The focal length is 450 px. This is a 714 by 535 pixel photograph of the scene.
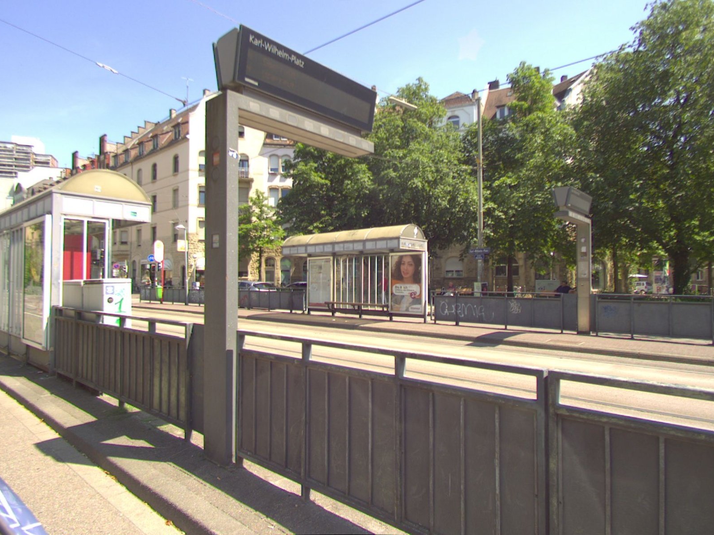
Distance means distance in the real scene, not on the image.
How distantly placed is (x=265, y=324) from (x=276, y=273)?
31018 millimetres

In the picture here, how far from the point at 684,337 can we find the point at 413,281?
6706mm

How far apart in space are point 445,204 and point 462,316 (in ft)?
35.1

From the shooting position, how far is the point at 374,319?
1489 centimetres

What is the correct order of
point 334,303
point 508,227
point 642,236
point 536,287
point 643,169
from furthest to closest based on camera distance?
1. point 536,287
2. point 508,227
3. point 642,236
4. point 643,169
5. point 334,303

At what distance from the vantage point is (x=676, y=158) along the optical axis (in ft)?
55.9

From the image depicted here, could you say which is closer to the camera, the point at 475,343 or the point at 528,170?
the point at 475,343

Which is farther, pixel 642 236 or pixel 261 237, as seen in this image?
pixel 261 237

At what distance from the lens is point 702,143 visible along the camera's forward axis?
14.5 metres

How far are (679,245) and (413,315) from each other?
1326 centimetres

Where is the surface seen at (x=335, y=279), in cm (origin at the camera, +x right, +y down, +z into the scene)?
(-76, 42, 1598)

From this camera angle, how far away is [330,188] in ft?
102

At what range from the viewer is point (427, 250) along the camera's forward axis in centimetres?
1346

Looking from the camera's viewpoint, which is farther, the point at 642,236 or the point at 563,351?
the point at 642,236

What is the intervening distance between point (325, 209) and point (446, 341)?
79.3 ft

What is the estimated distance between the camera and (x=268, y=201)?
150ft

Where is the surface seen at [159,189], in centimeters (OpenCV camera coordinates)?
(-2149, -821, 4788)

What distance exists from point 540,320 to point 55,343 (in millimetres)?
10179

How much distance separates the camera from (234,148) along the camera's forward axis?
3.18 m

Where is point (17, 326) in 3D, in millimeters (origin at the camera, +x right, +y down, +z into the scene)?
(-5750, 974, 7415)

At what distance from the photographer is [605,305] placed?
33.8 ft

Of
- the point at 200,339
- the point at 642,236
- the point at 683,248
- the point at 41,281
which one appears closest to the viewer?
the point at 41,281

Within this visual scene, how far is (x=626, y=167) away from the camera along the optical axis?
19.5m
